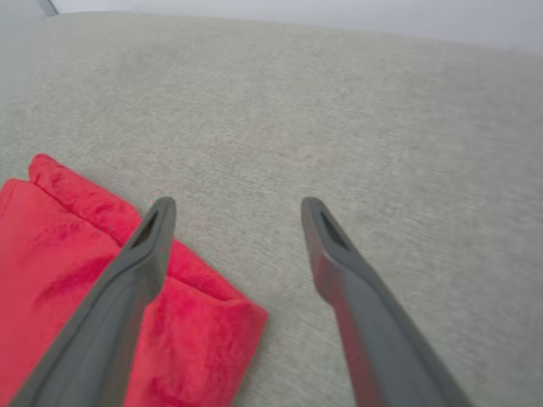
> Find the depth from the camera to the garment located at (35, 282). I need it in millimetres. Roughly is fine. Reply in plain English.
The image puts the garment located at (35, 282) at a depth of 180 millimetres.
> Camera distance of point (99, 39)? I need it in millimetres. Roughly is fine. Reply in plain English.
The z-distance from the camera to point (99, 39) is 412 millimetres.
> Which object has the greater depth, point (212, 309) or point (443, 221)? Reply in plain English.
Depth comparison of point (212, 309) and point (443, 221): the farther is point (443, 221).
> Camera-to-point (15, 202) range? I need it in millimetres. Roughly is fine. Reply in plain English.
Point (15, 202) appears at a camera distance of 210 millimetres.
